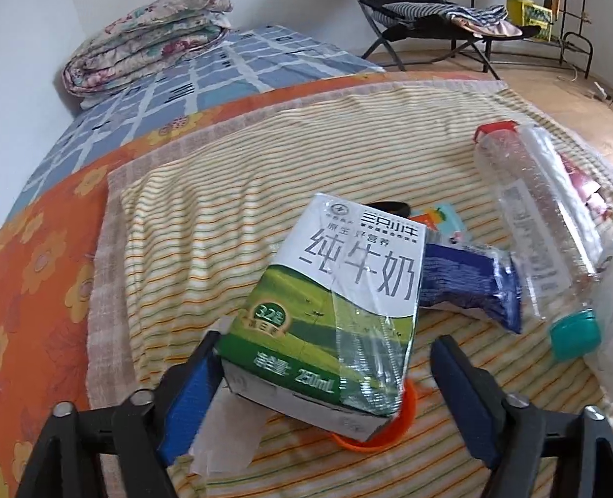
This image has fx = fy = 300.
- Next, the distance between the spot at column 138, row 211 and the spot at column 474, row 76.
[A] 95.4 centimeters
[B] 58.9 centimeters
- B
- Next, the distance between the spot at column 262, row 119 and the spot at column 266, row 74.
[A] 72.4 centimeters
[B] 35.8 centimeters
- B
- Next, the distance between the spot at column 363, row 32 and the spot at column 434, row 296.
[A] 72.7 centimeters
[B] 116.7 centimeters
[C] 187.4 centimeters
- C
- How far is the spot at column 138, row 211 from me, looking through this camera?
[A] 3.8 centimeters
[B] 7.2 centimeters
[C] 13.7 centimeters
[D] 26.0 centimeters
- D
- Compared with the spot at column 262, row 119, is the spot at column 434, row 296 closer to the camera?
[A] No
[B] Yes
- B
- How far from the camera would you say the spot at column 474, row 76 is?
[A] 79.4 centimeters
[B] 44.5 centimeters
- B
